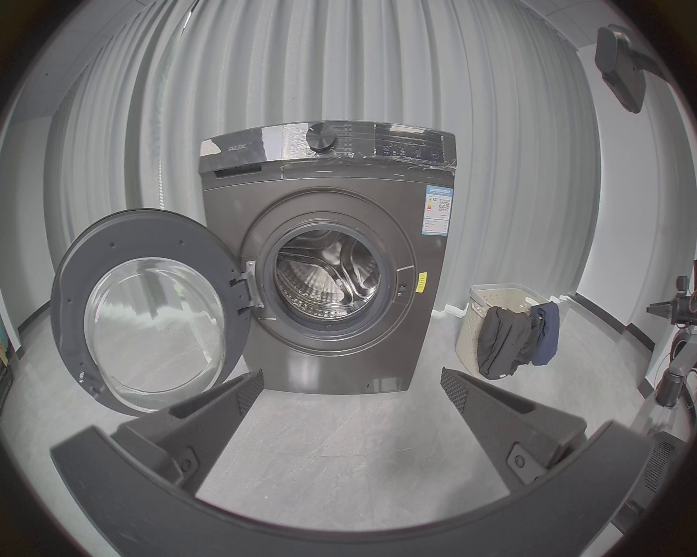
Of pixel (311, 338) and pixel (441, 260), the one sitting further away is pixel (311, 338).
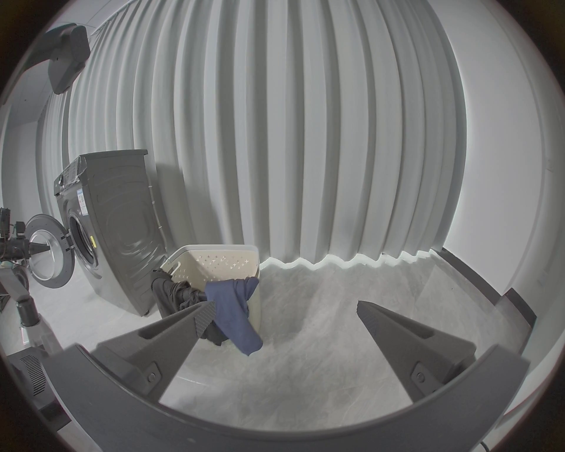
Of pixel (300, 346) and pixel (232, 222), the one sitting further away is pixel (232, 222).
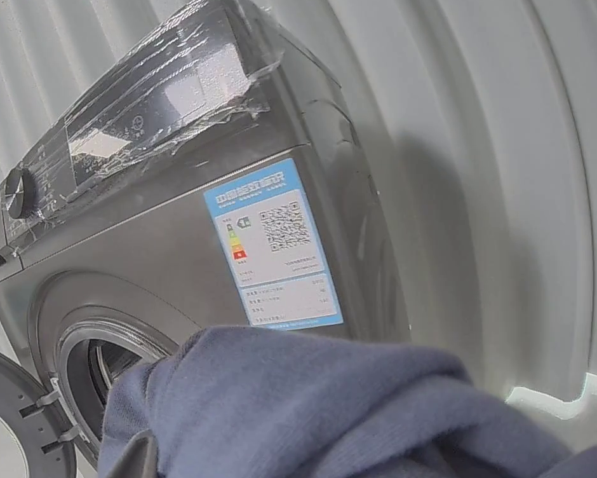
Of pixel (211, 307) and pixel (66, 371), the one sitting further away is pixel (66, 371).
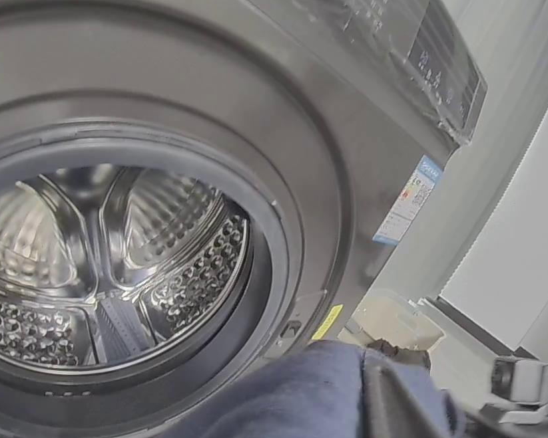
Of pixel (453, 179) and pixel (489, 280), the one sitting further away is pixel (489, 280).
